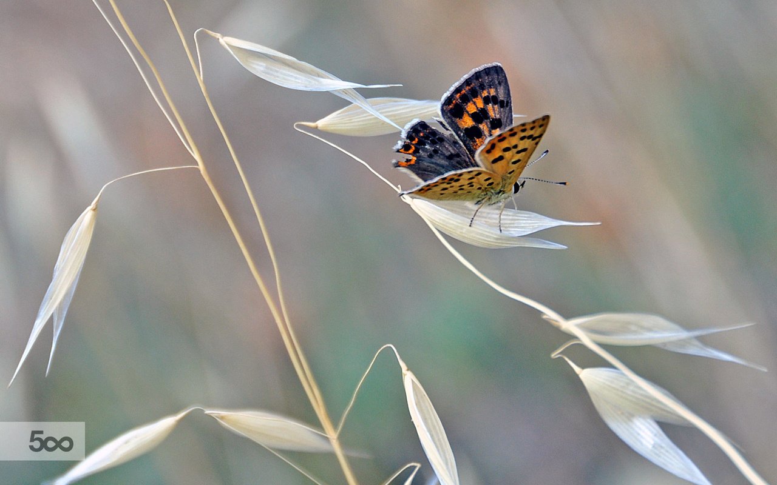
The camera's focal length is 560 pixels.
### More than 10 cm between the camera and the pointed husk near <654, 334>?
No

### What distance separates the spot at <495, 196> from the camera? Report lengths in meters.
0.079 m

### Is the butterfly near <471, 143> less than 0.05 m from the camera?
No

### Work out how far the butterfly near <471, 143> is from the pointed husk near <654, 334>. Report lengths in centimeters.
3.4 cm

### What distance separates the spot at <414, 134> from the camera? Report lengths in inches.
3.0 in

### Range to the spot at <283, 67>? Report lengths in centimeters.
7.7 cm

